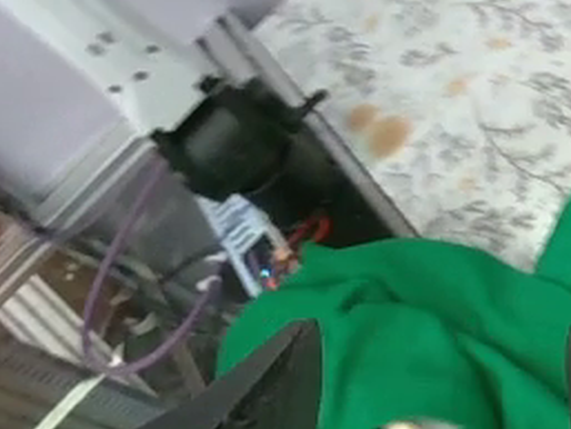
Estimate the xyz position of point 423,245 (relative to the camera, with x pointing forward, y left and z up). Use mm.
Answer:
(565, -90, -20)

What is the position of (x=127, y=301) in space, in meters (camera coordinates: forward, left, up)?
(0.868, 0.146, -0.083)

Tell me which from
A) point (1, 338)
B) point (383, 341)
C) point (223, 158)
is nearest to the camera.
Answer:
point (383, 341)

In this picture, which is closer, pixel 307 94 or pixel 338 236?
pixel 338 236

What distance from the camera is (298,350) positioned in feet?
0.421

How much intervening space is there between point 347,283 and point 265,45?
1.200 feet

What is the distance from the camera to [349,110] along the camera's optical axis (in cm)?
73.1

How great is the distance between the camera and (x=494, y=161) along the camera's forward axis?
0.607 m

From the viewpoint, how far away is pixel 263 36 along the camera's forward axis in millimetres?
866

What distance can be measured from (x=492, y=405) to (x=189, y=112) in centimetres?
27.1

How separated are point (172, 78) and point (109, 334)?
36.2 centimetres

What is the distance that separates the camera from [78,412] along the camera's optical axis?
0.818 metres

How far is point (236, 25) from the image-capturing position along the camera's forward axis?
0.900 metres

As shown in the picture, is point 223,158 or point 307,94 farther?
point 307,94

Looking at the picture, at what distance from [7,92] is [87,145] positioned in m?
0.098

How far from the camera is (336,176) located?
2.233 feet

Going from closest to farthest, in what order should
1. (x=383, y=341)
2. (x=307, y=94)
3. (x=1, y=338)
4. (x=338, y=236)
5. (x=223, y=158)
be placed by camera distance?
(x=383, y=341) < (x=223, y=158) < (x=338, y=236) < (x=307, y=94) < (x=1, y=338)

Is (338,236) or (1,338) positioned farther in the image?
(1,338)

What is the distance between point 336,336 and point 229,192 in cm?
14.4

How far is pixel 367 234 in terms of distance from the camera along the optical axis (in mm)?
639

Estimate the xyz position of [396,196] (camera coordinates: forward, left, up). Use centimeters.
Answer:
(65.0, -8.4, 1.3)

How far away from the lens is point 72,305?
36.28 inches

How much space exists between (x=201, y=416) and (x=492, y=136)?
0.545 metres
